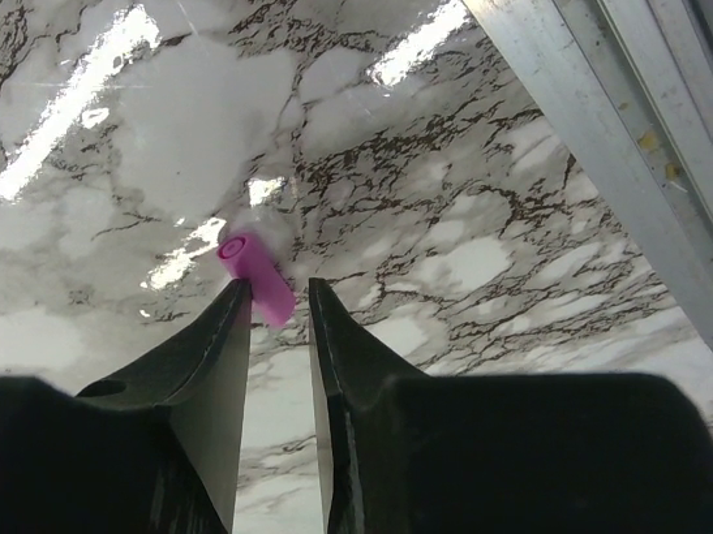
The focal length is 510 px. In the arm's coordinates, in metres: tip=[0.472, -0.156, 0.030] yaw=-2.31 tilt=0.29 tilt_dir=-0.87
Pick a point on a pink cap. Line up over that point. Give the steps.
Pink cap: pixel (245, 257)
Going straight down, the gripper lands at: (278, 266)
Offset right in the picture ≈ -0.010 m
Offset up in the picture ≈ 0.006 m
Picture right, in the arm's axes = (cos(yaw), sin(yaw)) = (cos(-2.31), sin(-2.31)) = (-0.674, -0.739)
Picture up, in the arm's axes = (-sin(yaw), cos(yaw)) = (0.739, -0.674)
Move = offset right * picture right + offset up * picture up = -0.010 * (-0.674, -0.739) + 0.006 * (0.739, -0.674) = (0.011, 0.003) m
Target = tip + move = (0.472, -0.156) + (0.011, 0.003) = (0.483, -0.153) m
Length of the move = sqrt(0.011^2 + 0.003^2) = 0.011 m
Lined up before moving (within 0.02 m)? 0.011 < 0.02, so yes
